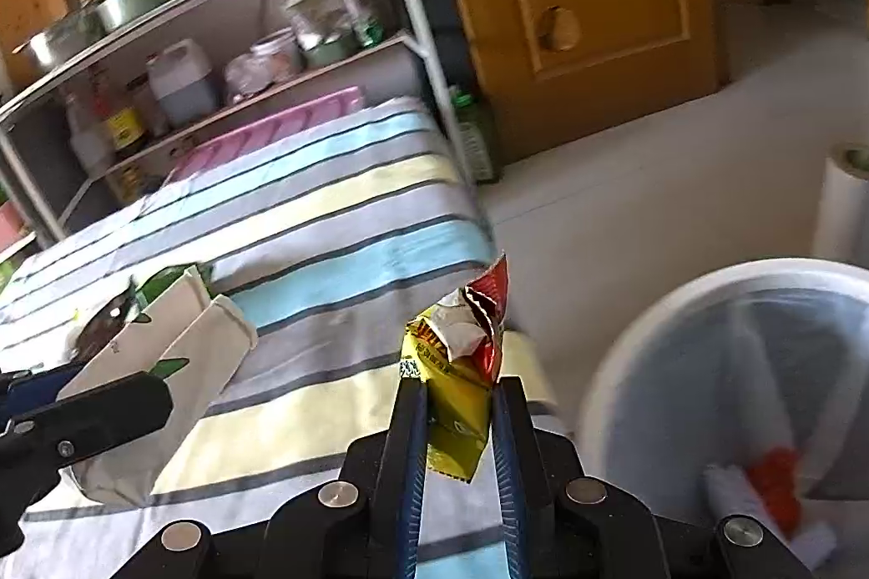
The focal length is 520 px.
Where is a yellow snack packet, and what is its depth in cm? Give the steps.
Location: (455, 340)
Edge pixels: (434, 470), (460, 287)
Apparent span = √((460 − 434)² + (470 − 287)²) = 185 px
True span ≈ 4.6 cm
Depth = focal length × true span ÷ apparent span = 520 × 4.6 ÷ 185 = 12.9 cm
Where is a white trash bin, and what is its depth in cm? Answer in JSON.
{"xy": [826, 355], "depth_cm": 27.0}
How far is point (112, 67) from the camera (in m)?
1.104
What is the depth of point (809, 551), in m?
0.260
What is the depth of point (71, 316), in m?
0.373
